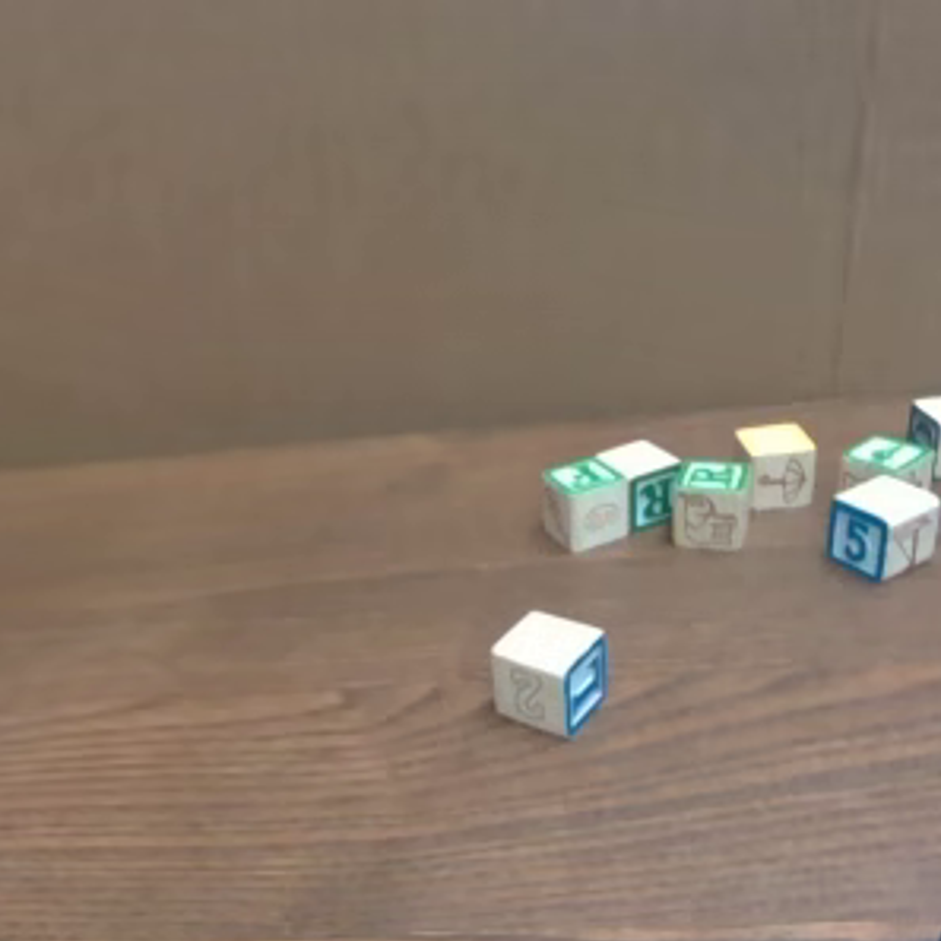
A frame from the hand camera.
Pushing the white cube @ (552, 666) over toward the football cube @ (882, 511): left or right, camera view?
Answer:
Right
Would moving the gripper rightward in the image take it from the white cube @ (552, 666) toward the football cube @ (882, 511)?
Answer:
Yes
